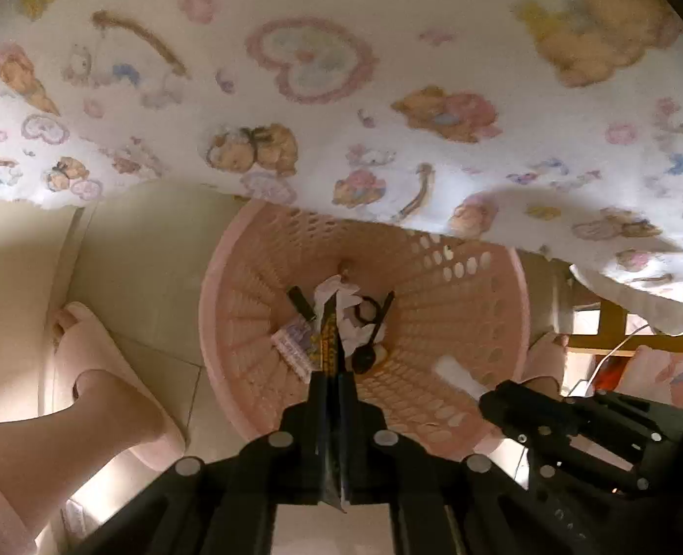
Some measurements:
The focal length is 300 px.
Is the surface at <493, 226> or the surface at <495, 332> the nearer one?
That's the surface at <493, 226>.
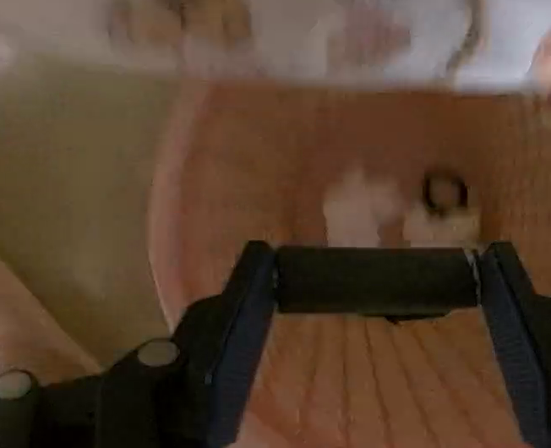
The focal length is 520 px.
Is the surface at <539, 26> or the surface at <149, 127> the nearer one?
That's the surface at <539, 26>.
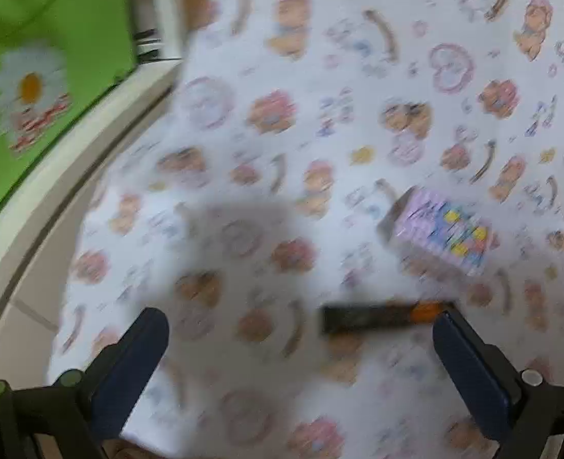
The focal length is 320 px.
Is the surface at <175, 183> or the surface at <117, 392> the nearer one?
That's the surface at <117, 392>.
